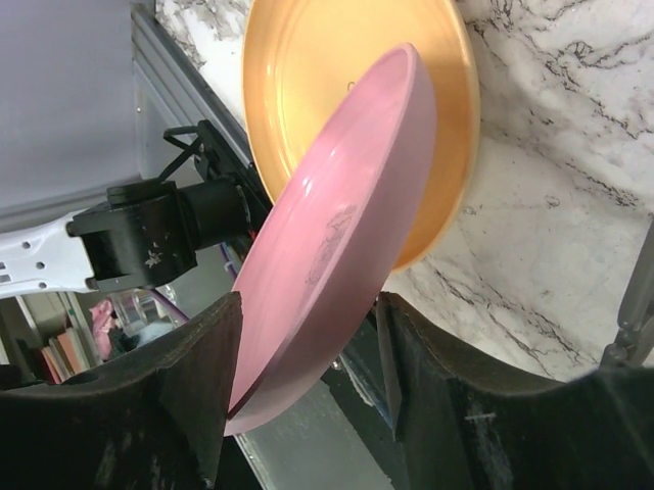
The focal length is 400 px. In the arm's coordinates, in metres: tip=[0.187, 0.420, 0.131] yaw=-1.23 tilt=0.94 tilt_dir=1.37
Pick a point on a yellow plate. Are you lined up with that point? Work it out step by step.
Yellow plate: at (308, 50)
Where the gripper would land if lowered straight down: (482, 223)
Offset right in the picture ≈ -0.134 m
Offset up in the picture ≈ 0.089 m
Picture right, in the arm's axes = (cos(yaw), sin(yaw)) = (cos(-1.23), sin(-1.23)) = (0.334, -0.942)
Picture up, in the arm's axes = (-sin(yaw), cos(yaw)) = (0.942, 0.334)
Move = offset right × picture right + offset up × picture up = -0.134 × (0.334, -0.942) + 0.089 × (0.942, 0.334) = (0.039, 0.156) m
New position = tip + move = (0.187, 0.420) + (0.039, 0.156) = (0.226, 0.576) m
Distance to move = √(0.039² + 0.156²) = 0.161 m
Lined up (within 0.02 m)? 0.161 ≥ 0.02, so no
